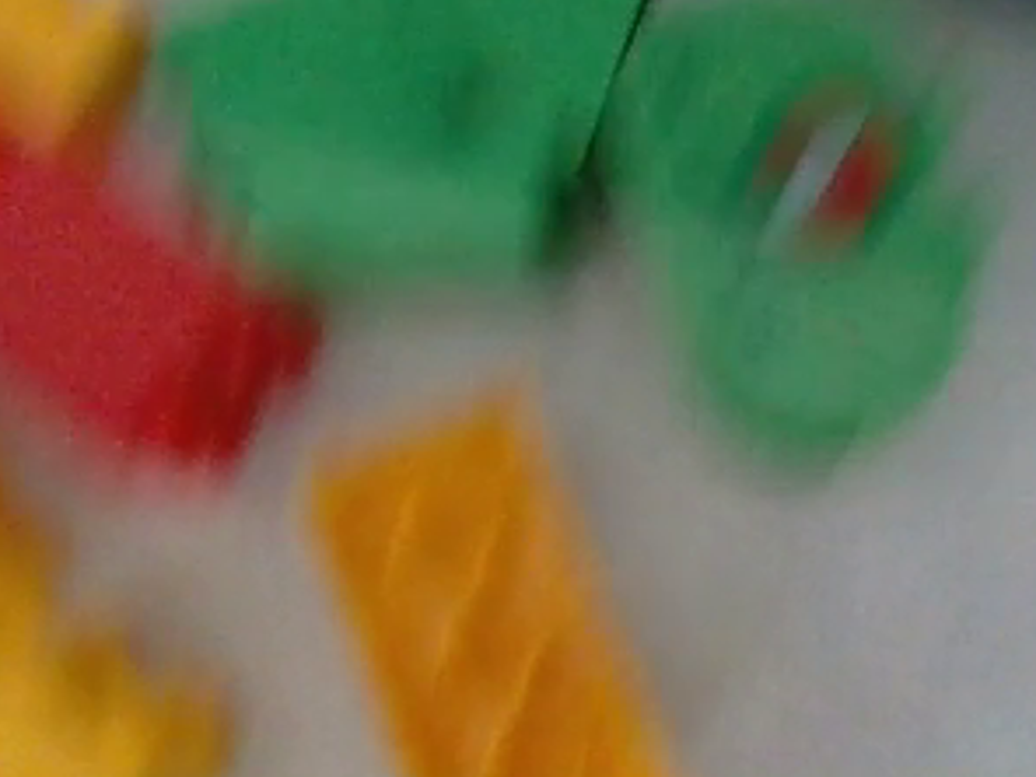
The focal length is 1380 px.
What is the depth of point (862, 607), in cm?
19.7
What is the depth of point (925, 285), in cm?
17.2
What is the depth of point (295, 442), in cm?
20.5
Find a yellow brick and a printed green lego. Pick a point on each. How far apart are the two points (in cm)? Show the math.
Yellow brick: at (453, 544), depth ~ 18.0 cm
Printed green lego: at (397, 103), depth ~ 19.6 cm
Difference across the image ~ 6.2 cm
Depth difference = 19.6 - 18.0 = 1.6 cm
Straight-line distance = sqrt(difference across the image**2 + depth difference**2) = sqrt(6.2**2 + 1.6**2) = 6.4 cm
